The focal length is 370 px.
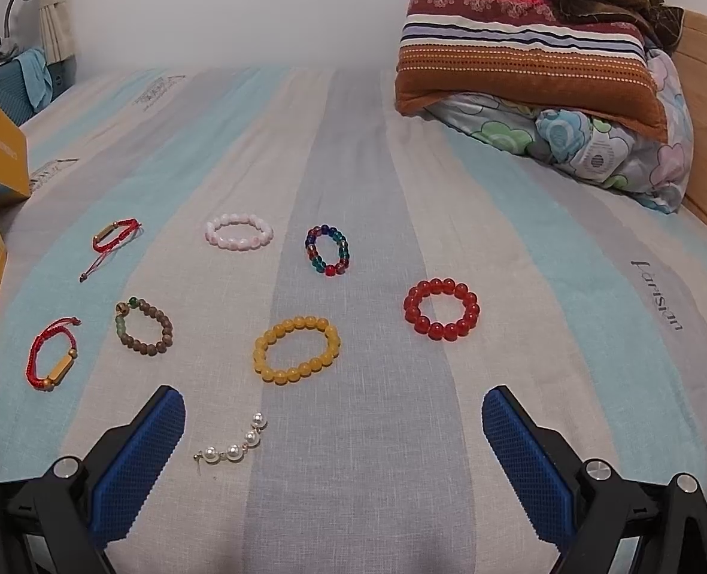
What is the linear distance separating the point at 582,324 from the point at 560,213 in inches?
10.46

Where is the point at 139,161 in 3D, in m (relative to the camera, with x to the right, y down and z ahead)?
(-0.375, -0.224, 0.545)

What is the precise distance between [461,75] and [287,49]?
0.652 m

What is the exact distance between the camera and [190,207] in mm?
431

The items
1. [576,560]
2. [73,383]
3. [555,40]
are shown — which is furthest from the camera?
[555,40]

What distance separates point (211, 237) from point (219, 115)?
0.525 meters

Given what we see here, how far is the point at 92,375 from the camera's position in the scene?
0.778 feet

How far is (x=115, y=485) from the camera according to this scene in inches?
2.40

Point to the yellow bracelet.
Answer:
[296,348]

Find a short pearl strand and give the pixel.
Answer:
(234, 453)

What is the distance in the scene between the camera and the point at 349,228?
1.392 ft

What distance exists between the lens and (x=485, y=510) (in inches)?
7.92

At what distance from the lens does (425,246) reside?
1.347 feet

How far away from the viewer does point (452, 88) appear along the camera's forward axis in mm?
759

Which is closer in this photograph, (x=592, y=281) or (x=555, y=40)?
(x=592, y=281)

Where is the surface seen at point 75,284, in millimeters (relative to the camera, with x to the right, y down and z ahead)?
(-286, -4, 303)

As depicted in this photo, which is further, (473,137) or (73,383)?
(473,137)

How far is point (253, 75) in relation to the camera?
0.982 m

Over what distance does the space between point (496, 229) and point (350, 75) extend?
82.4cm
